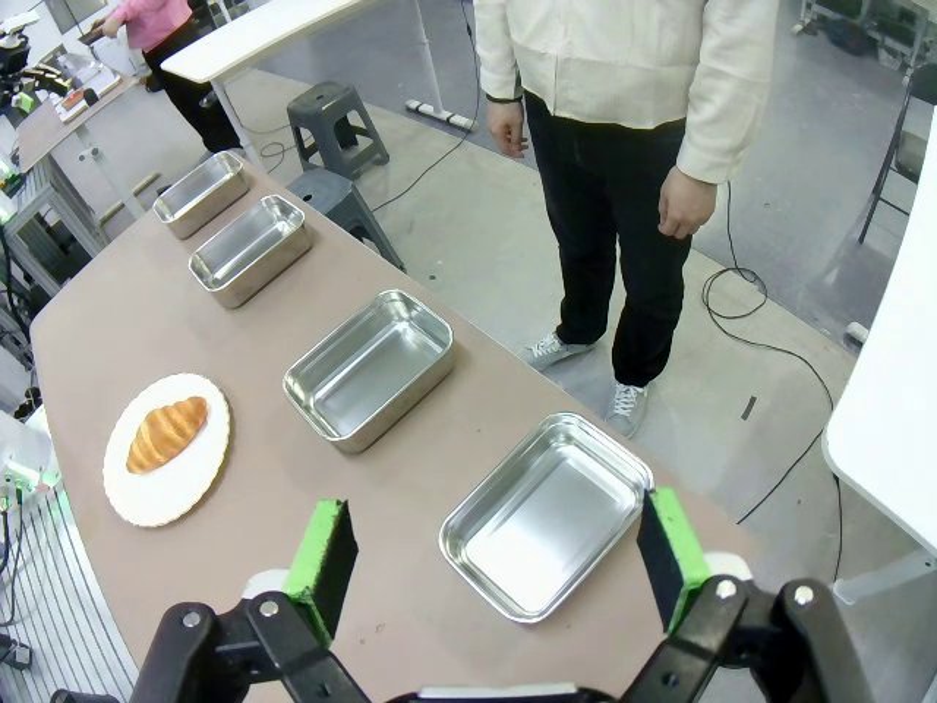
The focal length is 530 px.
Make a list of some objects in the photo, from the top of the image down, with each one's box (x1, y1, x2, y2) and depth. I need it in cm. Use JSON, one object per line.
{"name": "white table", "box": [161, 0, 473, 165], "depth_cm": 150.2}
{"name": "gray plastic stool", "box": [287, 82, 389, 180], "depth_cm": 201.7}
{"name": "white table", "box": [823, 126, 937, 603], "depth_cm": 47.2}
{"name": "rectangular metal tray", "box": [154, 152, 249, 239], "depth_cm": 89.2}
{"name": "gray plastic stool", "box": [287, 167, 406, 271], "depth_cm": 160.0}
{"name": "rectangular metal tray", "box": [189, 195, 312, 308], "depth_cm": 80.0}
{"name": "rectangular metal tray", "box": [284, 290, 454, 453], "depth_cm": 63.7}
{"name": "white plate", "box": [102, 373, 230, 527], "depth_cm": 57.6}
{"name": "croissant", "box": [126, 397, 208, 475], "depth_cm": 59.1}
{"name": "rectangular metal tray", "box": [439, 413, 653, 622], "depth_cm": 50.1}

